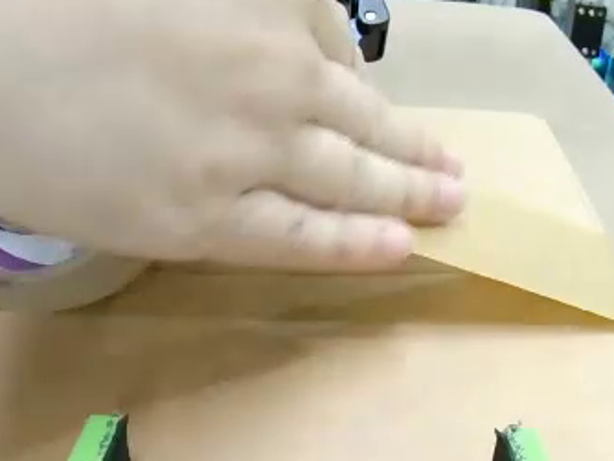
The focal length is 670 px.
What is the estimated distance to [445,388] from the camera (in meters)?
0.168

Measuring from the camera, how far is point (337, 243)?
16.3cm

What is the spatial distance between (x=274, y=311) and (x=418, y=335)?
43mm

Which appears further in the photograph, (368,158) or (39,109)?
(368,158)

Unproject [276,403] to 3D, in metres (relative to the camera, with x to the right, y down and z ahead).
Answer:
(-0.007, 0.043, 0.163)

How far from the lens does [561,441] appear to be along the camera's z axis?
153mm

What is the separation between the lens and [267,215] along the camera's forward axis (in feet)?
0.481

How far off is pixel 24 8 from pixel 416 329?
0.442ft

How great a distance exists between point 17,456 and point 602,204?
40.6 centimetres

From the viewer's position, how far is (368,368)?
17.4 centimetres

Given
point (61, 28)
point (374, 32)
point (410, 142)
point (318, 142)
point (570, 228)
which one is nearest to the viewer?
point (61, 28)

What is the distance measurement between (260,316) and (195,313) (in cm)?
1.9

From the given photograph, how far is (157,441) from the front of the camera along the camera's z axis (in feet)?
0.502

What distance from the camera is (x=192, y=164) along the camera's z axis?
128mm

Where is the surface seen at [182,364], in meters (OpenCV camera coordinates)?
(-0.033, 0.036, 0.175)

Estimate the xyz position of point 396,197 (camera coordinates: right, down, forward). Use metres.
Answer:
(0.024, -0.009, 0.176)

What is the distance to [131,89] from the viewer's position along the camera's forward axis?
11.5 cm

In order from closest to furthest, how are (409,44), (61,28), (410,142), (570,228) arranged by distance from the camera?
1. (61,28)
2. (410,142)
3. (570,228)
4. (409,44)

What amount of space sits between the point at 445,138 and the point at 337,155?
13.6cm

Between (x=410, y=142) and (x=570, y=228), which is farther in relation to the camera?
(x=570, y=228)

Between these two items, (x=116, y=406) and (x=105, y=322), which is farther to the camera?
(x=105, y=322)

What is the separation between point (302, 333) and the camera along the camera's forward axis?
0.188m

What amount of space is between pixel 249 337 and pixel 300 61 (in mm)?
84
